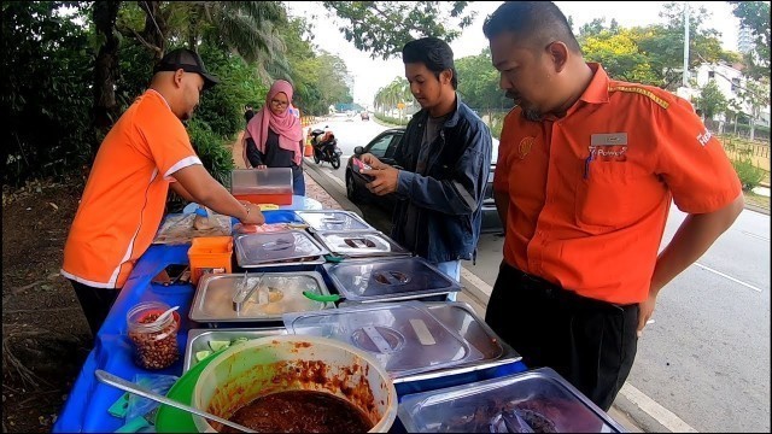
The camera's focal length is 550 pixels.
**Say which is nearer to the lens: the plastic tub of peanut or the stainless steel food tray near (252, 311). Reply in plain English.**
the plastic tub of peanut

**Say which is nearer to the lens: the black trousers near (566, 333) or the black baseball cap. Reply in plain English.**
the black trousers

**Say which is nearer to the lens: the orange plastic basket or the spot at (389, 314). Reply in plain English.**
the spot at (389, 314)

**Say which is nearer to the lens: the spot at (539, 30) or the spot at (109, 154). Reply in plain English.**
the spot at (539, 30)

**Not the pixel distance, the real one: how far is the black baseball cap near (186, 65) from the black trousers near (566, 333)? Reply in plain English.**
Around 1.52 meters, point to point.

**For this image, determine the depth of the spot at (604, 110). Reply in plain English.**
I'd say 1.35 meters.

